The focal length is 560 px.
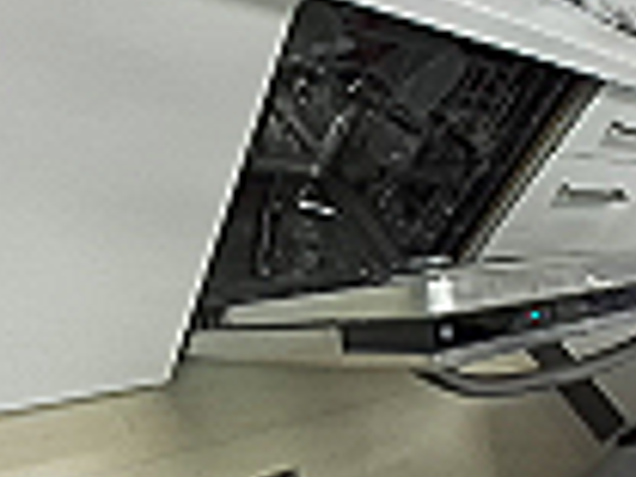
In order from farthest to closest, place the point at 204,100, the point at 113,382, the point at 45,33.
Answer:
the point at 113,382 → the point at 204,100 → the point at 45,33

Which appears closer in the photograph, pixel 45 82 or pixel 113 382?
pixel 45 82

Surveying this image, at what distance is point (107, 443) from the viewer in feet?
3.471

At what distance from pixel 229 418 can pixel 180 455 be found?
13.0cm

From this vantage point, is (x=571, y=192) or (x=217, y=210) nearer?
(x=217, y=210)

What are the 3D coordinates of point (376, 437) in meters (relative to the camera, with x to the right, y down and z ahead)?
(0.137, 0.465, 1.276)

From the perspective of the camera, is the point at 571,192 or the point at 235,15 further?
the point at 571,192

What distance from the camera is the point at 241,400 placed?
4.033 feet

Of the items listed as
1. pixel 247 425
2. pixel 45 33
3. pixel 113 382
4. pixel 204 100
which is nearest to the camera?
pixel 45 33

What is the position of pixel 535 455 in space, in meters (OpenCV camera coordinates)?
(0.576, 0.578, 1.405)

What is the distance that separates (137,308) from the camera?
0.910m

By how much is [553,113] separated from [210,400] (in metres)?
0.910

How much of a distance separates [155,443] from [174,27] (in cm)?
79.2

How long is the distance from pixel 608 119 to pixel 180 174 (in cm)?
79.4

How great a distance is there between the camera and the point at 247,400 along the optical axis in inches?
48.65

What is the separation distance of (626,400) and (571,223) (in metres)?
0.520

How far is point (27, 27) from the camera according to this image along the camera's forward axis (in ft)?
1.907

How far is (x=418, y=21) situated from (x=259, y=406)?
0.896 metres

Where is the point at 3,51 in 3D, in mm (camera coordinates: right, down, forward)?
(-306, -183, 590)

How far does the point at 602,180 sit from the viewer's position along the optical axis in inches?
47.13

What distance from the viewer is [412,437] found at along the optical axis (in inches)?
51.65

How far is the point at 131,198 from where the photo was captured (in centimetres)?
76.8

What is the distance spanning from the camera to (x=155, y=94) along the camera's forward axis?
2.215 ft
